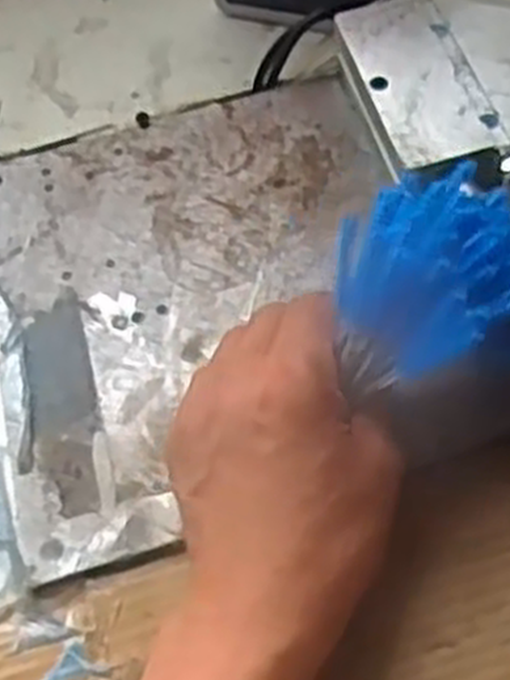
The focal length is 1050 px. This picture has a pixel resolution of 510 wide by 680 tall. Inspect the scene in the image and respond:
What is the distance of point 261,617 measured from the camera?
0.36m

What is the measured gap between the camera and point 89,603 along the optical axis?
428 mm

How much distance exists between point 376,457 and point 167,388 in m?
0.12

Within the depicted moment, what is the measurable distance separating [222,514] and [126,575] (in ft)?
0.24

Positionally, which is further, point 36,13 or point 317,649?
point 36,13

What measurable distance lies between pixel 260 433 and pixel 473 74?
22.4 cm

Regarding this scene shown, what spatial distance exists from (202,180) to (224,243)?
42 millimetres

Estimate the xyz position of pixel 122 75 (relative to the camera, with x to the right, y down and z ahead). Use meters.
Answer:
(-0.075, -0.150, 0.591)

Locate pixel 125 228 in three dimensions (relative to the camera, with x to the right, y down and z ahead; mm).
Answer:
(-63, -55, 515)

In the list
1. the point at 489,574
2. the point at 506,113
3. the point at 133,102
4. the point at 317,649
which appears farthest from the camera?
the point at 133,102

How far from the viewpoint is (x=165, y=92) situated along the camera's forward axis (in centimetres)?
57.7

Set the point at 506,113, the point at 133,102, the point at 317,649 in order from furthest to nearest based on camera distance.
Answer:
the point at 133,102 → the point at 506,113 → the point at 317,649

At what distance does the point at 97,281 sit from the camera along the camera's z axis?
501 mm

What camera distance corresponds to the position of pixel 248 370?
1.266 feet

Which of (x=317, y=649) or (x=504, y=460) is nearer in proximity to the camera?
(x=317, y=649)

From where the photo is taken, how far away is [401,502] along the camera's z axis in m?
0.42

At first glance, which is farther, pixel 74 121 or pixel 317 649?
pixel 74 121

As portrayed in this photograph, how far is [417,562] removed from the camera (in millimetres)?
416

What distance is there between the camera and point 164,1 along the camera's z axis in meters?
0.62

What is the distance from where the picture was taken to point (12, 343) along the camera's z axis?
1.603ft

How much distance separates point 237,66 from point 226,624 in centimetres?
33.3

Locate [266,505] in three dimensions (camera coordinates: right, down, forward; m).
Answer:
(0.004, 0.057, 0.371)

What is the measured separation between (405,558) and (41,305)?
20.6 cm
